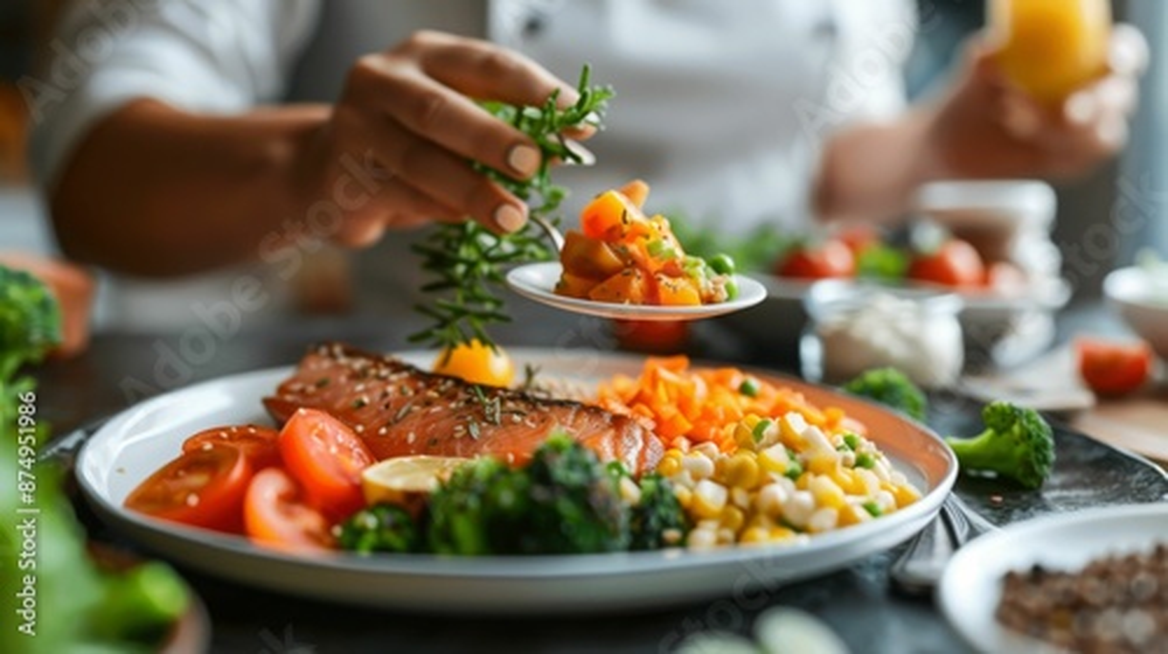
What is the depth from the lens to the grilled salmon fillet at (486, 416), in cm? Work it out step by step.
Edges: (283, 381), (650, 469)
Real size parallel to the image plane ≈ 13.0 cm
Apparent size = √((650 - 283)² + (469 - 381)²) = 377 px
Focal length ≈ 1440 px
Distance = focal length · real size / apparent size = 1440 · 13.0 / 377 = 49.7 cm
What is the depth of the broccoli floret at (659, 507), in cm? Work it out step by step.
Edges: (655, 473), (655, 549)
Real size parallel to the image plane ≈ 2.1 cm
Apparent size = 549 - 473 = 76 px
Distance = focal length · real size / apparent size = 1440 · 2.1 / 76 = 39.8 cm
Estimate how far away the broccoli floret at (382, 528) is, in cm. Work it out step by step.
Edges: (333, 531), (419, 530)
Real size parallel to the image plane ≈ 2.3 cm
Apparent size = √((419 - 333)² + (531 - 530)²) = 86 px
Distance = focal length · real size / apparent size = 1440 · 2.3 / 86 = 38.5 cm
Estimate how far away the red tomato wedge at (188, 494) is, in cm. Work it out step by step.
Edges: (128, 495), (244, 495)
Real size parallel to the image plane ≈ 3.5 cm
Apparent size = 244 - 128 = 116 px
Distance = focal length · real size / apparent size = 1440 · 3.5 / 116 = 43.4 cm
